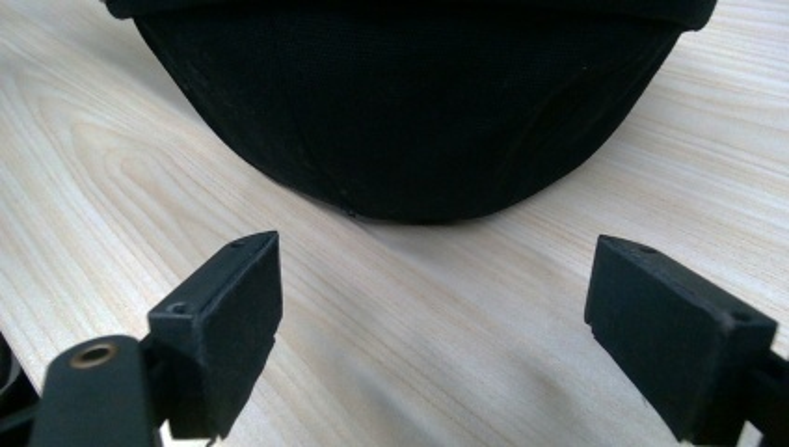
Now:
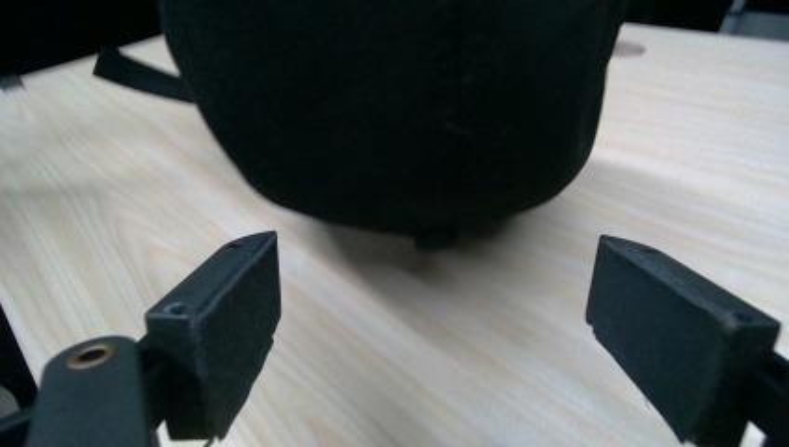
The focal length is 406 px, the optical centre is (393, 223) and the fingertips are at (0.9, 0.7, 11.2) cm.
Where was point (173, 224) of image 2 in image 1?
[104, 100]
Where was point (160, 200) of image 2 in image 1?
[87, 76]
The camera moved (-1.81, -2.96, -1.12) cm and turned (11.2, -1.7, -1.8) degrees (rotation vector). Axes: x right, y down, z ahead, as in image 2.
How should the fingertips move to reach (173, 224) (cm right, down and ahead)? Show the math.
Match in image 1: (104, 100)
Lens distortion: small
Without the rotation = (104, 100) rotated by (-11.2, 1.7, 1.8) degrees = (135, 176)
Parallax in y = 176 - 224 = -48 px
Pixels from centre = 176 - 223 = -47 px
Depth = (focal length · move down - pixels from centre · move ahead) / parallax = (406 · (-2.96) - (-47) · (-1.12)) / (-48) = (-1201.76 - 52.64) / (-48) = -1254.4 / (-48) = 26.1 cm
Right of the camera = (x - centre x) · depth / focal length = (173 - 393) · 26.1 / 406 = -14.1 cm
Down from the camera = (y - centre y) · depth / focal length = (224 - 223) · 26.1 / 406 = 0.1 cm
From the fingertips = (right, down, depth) - fingertips = (-14.1, 0.1, 26.1) - (0.9, 0.7, 11.2) = (-15.0, -0.6, 14.9) cm
Between the fingers? no
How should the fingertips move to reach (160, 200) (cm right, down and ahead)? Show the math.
Match in image 1: (87, 76)
Lens distortion: small
Without the rotation = (87, 76) rotated by (-11.2, 1.7, 1.8) degrees = (123, 154)
Parallax in y = 154 - 200 = -46 px
Pixels from centre = 154 - 223 = -69 px
Depth = (focal length · move down - pixels from centre · move ahead) / parallax = (406 · (-2.96) - (-69) · (-1.12)) / (-46) = (-1201.76 - 77.28) / (-46) = -1279.04 / (-46) = 27.8 cm
Right of the camera = (x - centre x) · depth / focal length = (160 - 393) · 27.8 / 406 = -16.0 cm
Down from the camera = (y - centre y) · depth / focal length = (200 - 223) · 27.8 / 406 = -1.6 cm
From the fingertips = (right, down, depth) - fingertips = (-16.0, -1.6, 27.8) - (0.9, 0.7, 11.2) = (-16.9, -2.3, 16.6) cm
Between the fingers? no
